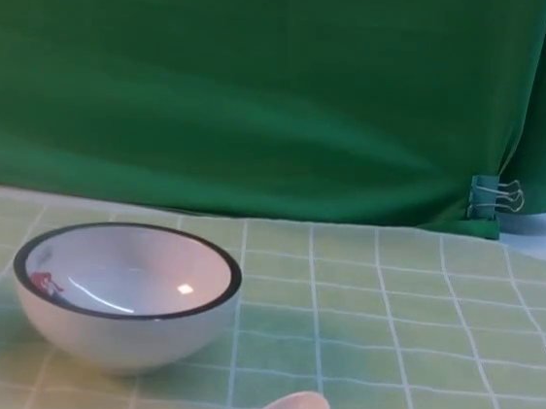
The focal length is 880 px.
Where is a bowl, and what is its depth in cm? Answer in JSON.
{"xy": [127, 286], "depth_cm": 45.5}
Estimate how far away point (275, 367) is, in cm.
44.2
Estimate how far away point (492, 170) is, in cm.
64.4
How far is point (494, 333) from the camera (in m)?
0.501
